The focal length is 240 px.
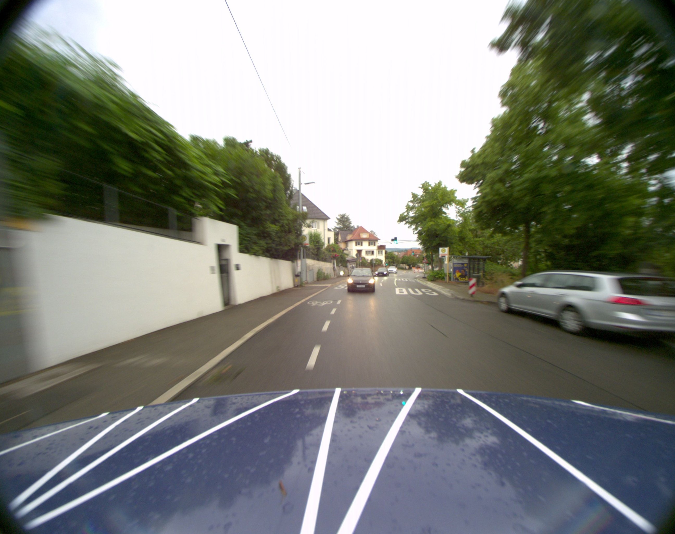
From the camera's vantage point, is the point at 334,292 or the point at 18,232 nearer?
the point at 18,232

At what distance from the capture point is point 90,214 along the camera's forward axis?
5.90 meters

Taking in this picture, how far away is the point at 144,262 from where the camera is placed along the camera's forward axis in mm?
5215

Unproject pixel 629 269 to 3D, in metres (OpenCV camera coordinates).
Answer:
(13.38, -0.01, 10.92)

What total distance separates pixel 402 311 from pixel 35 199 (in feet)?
29.1

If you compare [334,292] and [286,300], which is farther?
[334,292]

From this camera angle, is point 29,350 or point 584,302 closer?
point 29,350

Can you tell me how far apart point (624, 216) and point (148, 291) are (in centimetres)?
1555

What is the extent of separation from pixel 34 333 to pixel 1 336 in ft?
1.10

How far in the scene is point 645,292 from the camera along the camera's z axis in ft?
17.0

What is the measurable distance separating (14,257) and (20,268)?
160 millimetres

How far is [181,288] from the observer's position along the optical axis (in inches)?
247

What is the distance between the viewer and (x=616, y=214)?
8855mm

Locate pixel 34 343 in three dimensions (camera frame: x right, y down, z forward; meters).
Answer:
(-4.24, 1.02, 3.30)

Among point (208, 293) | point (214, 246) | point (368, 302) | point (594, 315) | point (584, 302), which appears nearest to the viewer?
point (594, 315)

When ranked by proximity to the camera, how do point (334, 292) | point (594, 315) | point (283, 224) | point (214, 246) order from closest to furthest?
1. point (594, 315)
2. point (214, 246)
3. point (283, 224)
4. point (334, 292)

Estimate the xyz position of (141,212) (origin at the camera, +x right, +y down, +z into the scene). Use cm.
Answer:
(-557, -161, 669)

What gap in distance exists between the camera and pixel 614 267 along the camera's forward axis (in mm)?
11406

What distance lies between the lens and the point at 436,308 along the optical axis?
9.40 m

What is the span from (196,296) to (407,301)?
8.63m

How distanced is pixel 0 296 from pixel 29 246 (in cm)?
74

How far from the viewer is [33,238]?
340 centimetres

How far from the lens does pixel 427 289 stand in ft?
57.4
